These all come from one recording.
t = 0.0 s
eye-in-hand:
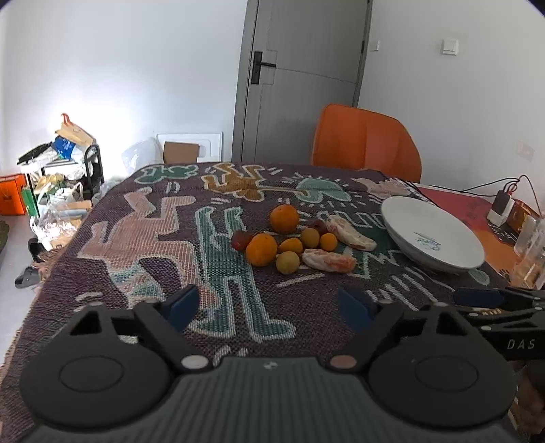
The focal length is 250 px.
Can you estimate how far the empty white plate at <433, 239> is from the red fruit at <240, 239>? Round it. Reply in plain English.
~13 in
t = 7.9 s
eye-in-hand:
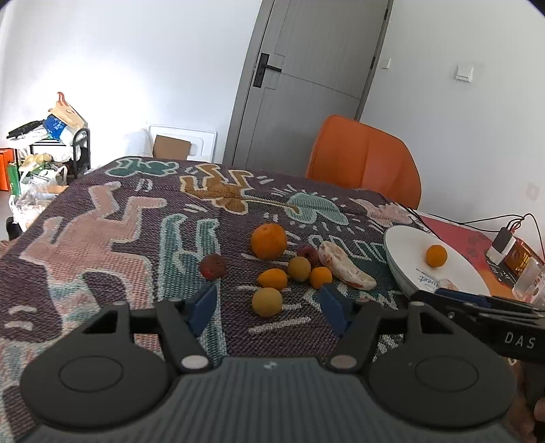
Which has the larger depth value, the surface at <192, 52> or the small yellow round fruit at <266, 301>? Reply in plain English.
The surface at <192, 52> sits farther back.
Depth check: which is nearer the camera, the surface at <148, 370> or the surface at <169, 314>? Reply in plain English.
The surface at <148, 370>, by the look of it.
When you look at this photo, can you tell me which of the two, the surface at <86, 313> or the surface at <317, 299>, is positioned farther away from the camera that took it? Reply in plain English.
The surface at <317, 299> is the farther one.
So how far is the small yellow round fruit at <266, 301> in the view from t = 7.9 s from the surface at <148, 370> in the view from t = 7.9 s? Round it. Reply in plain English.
Approximately 6 in.
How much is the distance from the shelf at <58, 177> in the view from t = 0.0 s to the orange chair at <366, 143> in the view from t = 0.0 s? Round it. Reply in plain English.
Roughly 74 in in a straight line.
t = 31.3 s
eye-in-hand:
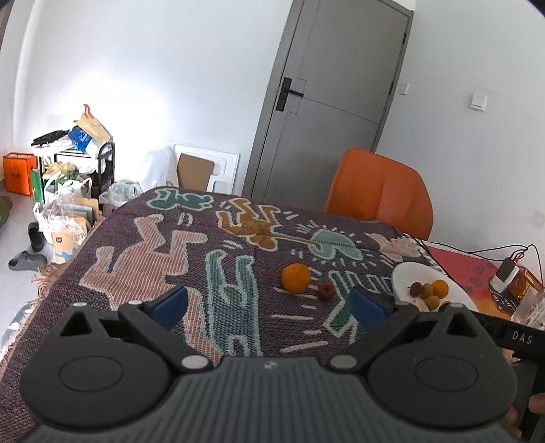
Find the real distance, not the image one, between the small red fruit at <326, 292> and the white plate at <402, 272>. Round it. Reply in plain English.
Best guess: 6 in.
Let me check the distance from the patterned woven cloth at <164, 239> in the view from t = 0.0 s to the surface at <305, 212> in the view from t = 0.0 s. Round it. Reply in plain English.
Roughly 9 in.
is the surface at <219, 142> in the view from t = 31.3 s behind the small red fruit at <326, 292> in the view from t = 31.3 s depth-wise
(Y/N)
Y
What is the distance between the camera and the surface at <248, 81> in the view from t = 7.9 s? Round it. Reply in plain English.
It's roughly 56 in from the lens.
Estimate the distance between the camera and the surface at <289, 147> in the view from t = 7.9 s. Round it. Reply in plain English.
Roughly 67 in.
